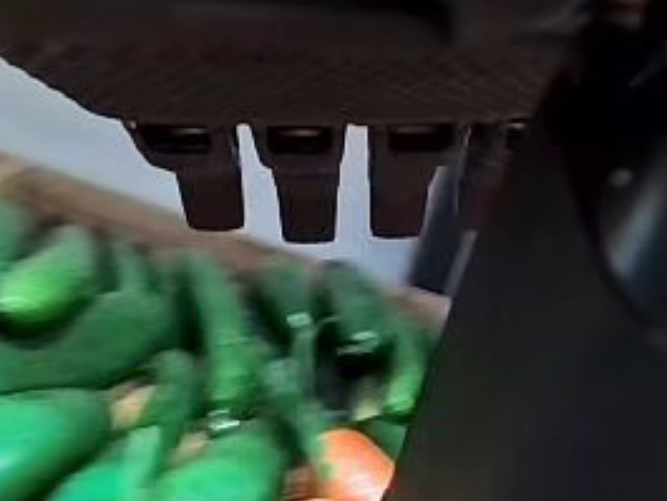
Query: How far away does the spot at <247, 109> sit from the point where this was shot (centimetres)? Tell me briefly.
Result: The depth of the spot at <247, 109> is 8.6 cm.
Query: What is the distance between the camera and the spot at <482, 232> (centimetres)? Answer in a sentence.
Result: From the lens, the spot at <482, 232> is about 6.3 cm away.
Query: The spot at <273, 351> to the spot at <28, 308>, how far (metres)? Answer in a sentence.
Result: In the real scene, the spot at <273, 351> and the spot at <28, 308> are separated by 0.151 m, point to point.
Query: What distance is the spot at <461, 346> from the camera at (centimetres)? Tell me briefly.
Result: The spot at <461, 346> sits 6.6 cm from the camera.
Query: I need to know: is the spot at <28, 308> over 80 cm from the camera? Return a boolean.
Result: False
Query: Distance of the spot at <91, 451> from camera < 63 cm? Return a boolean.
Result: True
